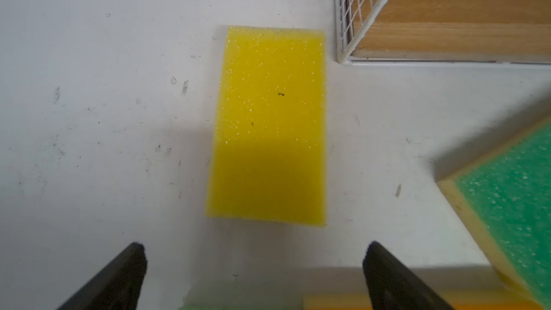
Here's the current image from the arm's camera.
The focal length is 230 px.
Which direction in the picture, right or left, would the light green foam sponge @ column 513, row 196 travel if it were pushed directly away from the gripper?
right
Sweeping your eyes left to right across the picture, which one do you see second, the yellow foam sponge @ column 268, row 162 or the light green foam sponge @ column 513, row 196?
the light green foam sponge
